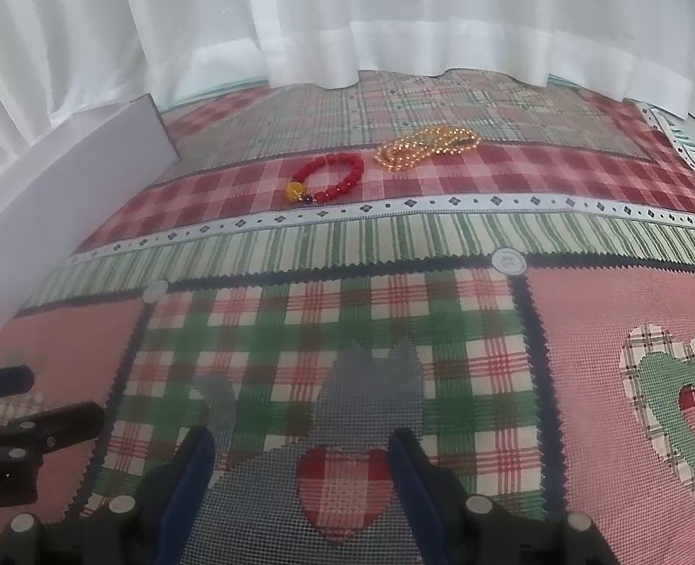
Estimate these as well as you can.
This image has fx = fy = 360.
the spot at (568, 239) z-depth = 22 centimetres
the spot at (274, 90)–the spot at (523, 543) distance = 59 centimetres
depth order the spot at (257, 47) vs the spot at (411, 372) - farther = the spot at (257, 47)
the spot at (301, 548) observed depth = 12 centimetres
